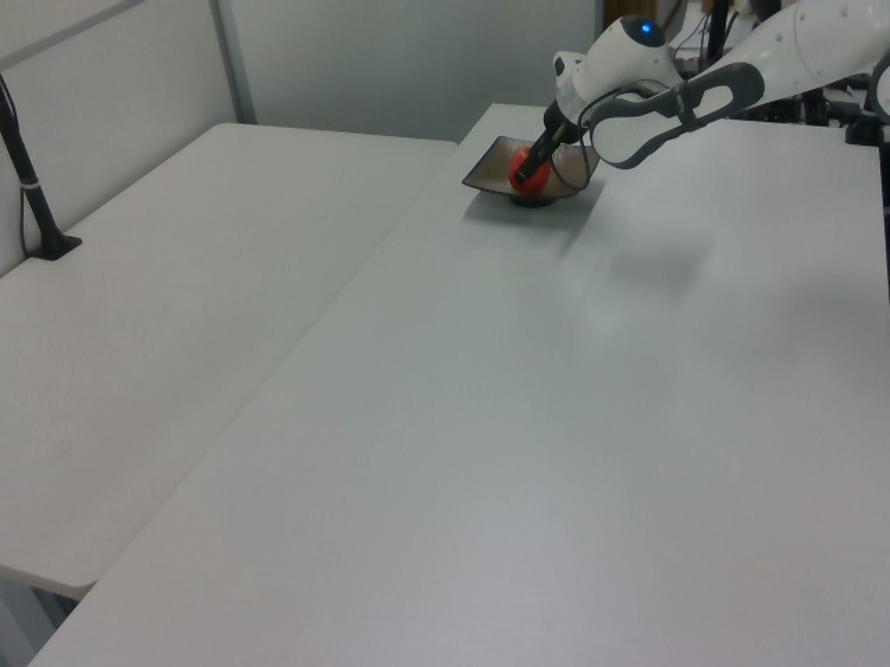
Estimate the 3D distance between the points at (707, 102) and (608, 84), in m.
0.192
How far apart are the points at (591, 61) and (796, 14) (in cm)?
30.4
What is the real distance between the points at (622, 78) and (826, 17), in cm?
30.5
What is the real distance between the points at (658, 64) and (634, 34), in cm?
5.6
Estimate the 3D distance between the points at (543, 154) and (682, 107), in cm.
30.4
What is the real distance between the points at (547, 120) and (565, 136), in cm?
4.1
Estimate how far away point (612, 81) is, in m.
1.251
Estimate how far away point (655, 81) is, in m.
1.235
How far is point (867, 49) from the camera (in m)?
0.999
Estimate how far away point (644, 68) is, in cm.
122.7
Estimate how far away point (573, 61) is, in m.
1.350
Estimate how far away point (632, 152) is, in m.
1.200
